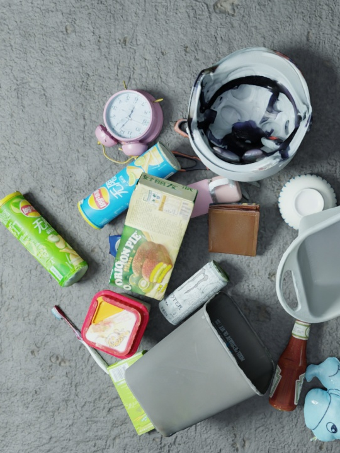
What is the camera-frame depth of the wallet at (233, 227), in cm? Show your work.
Edge pixels: (237, 203), (237, 254)
Physical size across the line of sight ~ 10.2 cm
Apparent size = 254 - 203 = 51 px
Focal length ~ 580 px
Depth = focal length * physical size / apparent size = 580 * 10.2 / 51 = 116.0 cm
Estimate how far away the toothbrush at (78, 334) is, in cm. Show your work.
Edge pixels: (52, 307), (107, 370)
Physical size across the line of sight ~ 17.7 cm
Apparent size = sqrt((107 - 52)**2 + (370 - 307)**2) = 84 px
Depth = focal length * physical size / apparent size = 580 * 17.7 / 84 = 122.2 cm
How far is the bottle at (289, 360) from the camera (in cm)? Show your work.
Edge pixels: (304, 322), (281, 410)
Physical size across the line of sight ~ 18.3 cm
Apparent size = sqrt((304 - 281)**2 + (410 - 322)**2) = 91 px
Depth = focal length * physical size / apparent size = 580 * 18.3 / 91 = 116.6 cm
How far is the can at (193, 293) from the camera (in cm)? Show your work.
Edge pixels: (164, 317), (222, 270)
Physical size across the line of sight ~ 15.1 cm
Apparent size = sqrt((222 - 164)**2 + (317 - 270)**2) = 75 px
Depth = focal length * physical size / apparent size = 580 * 15.1 / 75 = 116.8 cm
